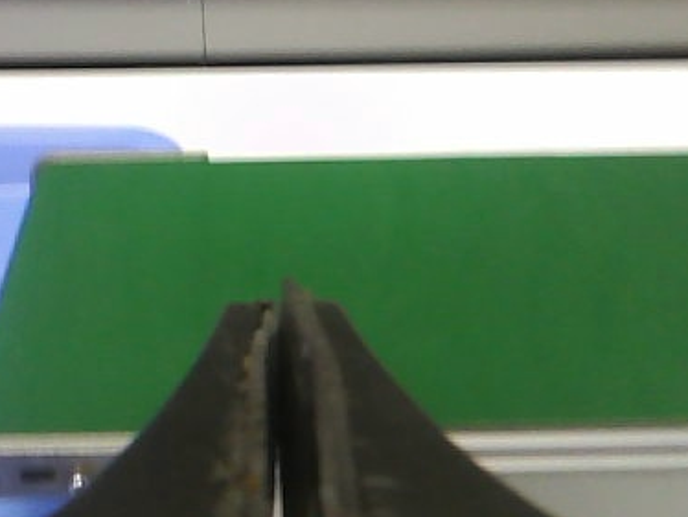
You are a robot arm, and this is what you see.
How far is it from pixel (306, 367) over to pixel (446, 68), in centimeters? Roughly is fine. 50
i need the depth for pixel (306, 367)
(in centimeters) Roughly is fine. 10
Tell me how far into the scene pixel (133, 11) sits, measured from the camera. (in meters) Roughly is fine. 0.56
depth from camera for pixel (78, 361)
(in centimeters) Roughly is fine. 32
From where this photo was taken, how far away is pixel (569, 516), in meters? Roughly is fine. 0.34
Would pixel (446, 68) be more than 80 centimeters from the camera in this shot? no
